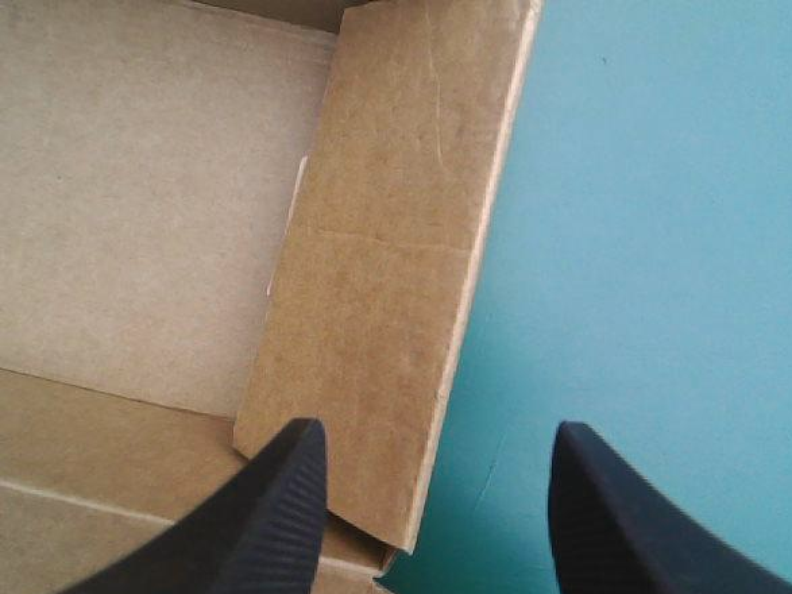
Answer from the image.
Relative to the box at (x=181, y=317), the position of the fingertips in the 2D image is lower.
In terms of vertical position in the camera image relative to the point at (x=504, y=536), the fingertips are further up.
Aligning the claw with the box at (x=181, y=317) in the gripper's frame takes 11 cm to the left and 4 cm down.
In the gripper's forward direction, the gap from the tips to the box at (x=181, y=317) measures 16 cm.
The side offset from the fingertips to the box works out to 11 cm to the left.
